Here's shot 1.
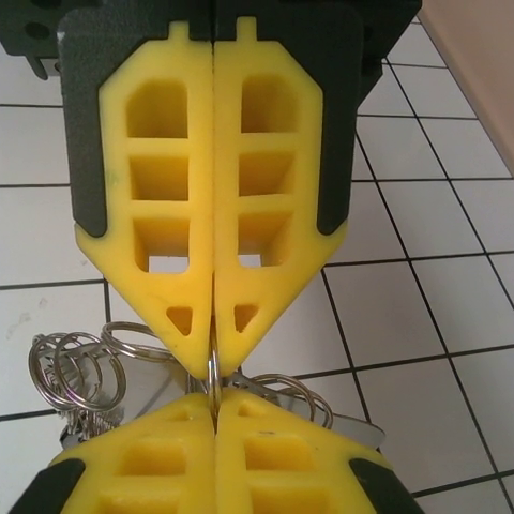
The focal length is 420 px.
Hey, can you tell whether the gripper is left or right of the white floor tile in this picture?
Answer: Left
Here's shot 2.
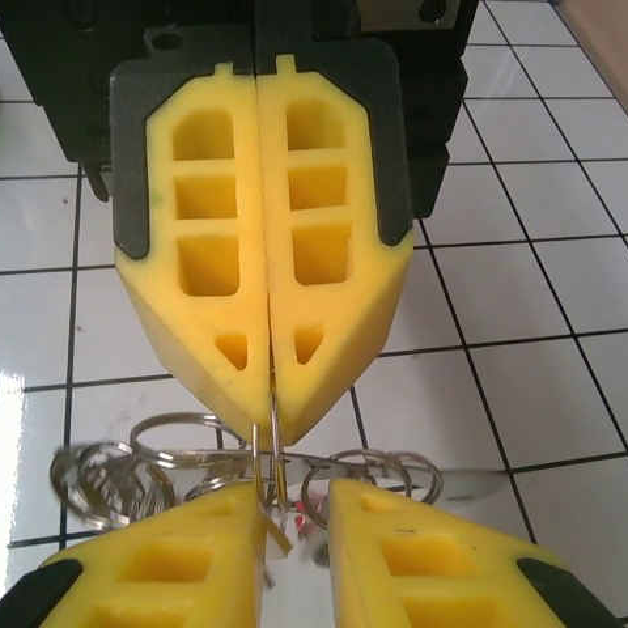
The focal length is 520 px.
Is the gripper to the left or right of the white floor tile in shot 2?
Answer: Left
